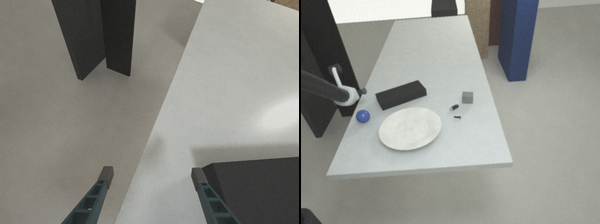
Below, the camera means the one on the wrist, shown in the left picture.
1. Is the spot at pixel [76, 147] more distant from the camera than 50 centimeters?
Yes
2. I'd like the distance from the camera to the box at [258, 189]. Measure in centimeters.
17.0 centimeters
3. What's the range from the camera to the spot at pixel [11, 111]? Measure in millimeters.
1123 millimeters
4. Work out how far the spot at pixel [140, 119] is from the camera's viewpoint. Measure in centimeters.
128.7 centimeters
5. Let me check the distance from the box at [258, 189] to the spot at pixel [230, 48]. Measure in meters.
0.417 meters
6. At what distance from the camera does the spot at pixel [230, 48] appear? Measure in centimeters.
43.8 centimeters
